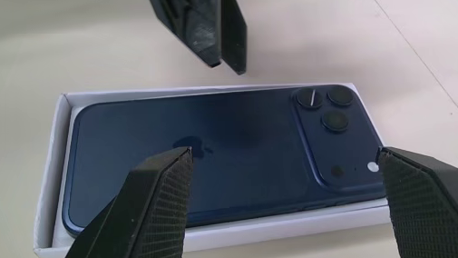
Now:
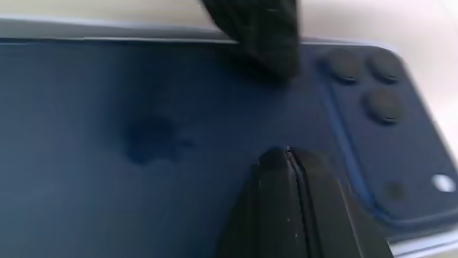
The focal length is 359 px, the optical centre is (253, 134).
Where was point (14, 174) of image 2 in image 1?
[94, 177]
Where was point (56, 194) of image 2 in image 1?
[114, 185]
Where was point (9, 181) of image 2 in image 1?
[92, 180]
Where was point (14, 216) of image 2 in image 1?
[95, 196]
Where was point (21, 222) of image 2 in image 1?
[98, 198]
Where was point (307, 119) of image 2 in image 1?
[263, 140]
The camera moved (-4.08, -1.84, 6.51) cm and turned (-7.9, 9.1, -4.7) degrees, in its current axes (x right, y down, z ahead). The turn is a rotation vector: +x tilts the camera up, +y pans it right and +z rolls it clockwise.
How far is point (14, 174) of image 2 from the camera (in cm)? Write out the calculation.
In image 1: (94, 177)
Lens distortion: small
Corrected for the turn = (94, 177) rotated by (7.9, -9.1, 4.7) degrees = (20, 112)
Shift in y = 112 - 174 = -62 px
Pixels from centre = 112 - 134 = -22 px
Depth = (focal length * move down - pixels from centre * move ahead) / shift = (359 * (-1.84) - (-22) * 6.51) / (-62) = (-660.56 - (-143.22)) / (-62) = -517.34 / (-62) = 8.3 cm
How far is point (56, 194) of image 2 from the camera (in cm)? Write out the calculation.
In image 1: (114, 185)
Lens distortion: small
Corrected for the turn = (114, 185) rotated by (7.9, -9.1, 4.7) degrees = (43, 122)
Shift in y = 122 - 194 = -72 px
Pixels from centre = 122 - 134 = -12 px
Depth = (focal length * move down - pixels from centre * move ahead) / shift = (359 * (-1.84) - (-12) * 6.51) / (-72) = (-660.56 - (-78.12)) / (-72) = -582.44 / (-72) = 8.1 cm
